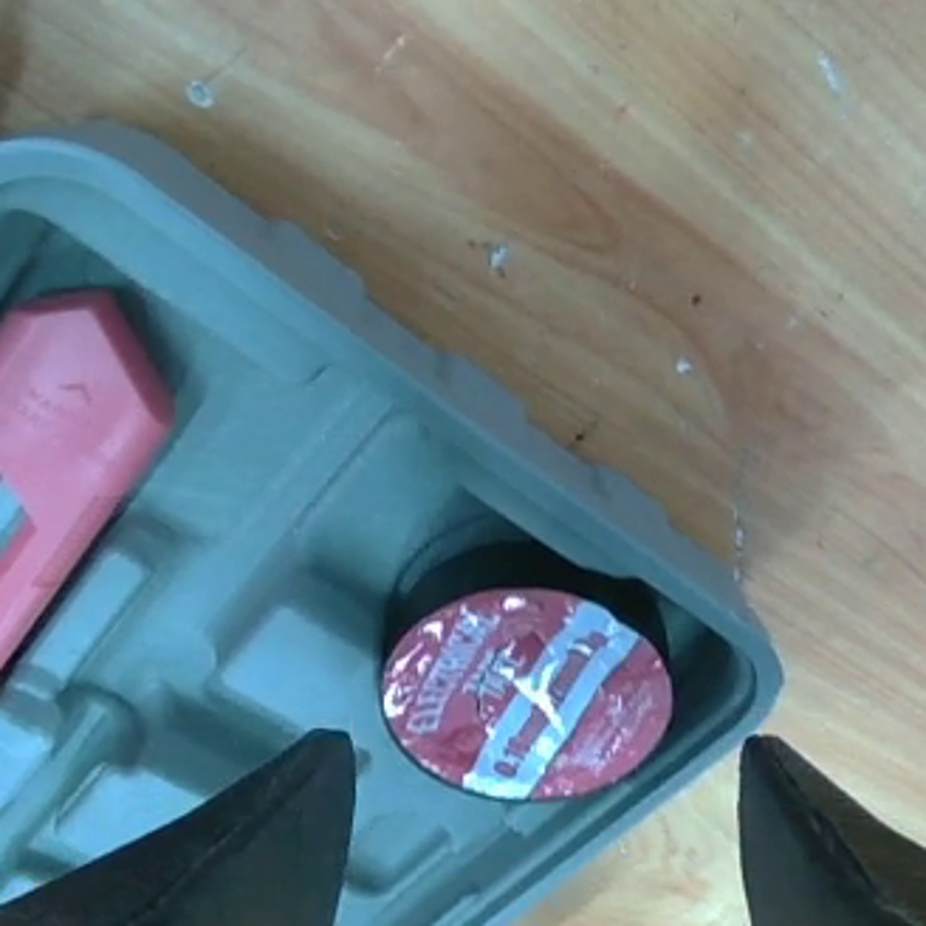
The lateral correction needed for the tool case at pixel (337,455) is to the left.
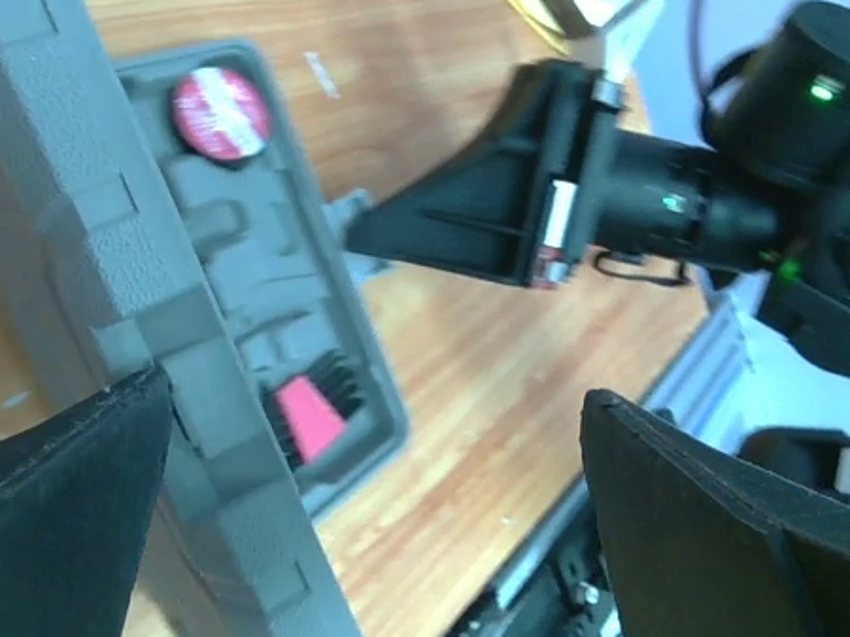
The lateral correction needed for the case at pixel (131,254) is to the left.
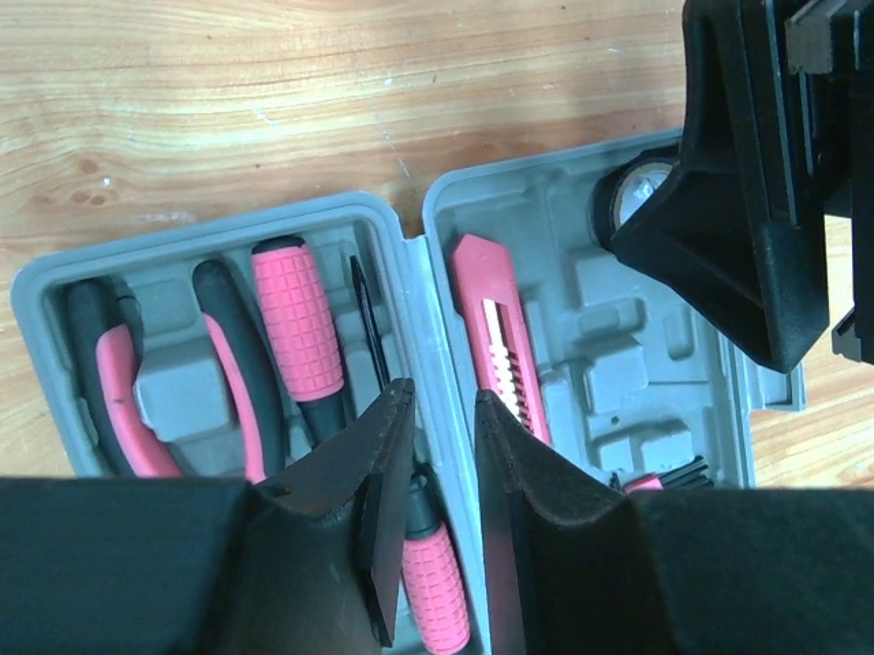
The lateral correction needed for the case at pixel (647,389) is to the right.
